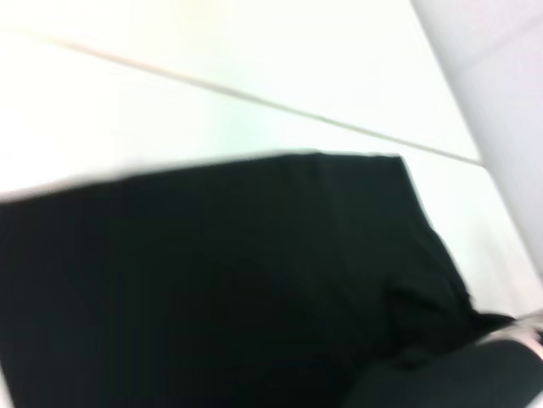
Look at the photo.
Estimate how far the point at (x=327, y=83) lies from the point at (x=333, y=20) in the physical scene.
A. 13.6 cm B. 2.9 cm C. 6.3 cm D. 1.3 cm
A
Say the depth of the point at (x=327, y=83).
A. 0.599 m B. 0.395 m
A
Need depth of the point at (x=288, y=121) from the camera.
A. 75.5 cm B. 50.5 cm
B
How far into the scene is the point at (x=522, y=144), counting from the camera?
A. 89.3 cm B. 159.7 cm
A
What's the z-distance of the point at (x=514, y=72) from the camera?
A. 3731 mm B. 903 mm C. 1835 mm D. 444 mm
B
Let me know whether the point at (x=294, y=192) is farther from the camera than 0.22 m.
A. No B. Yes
B
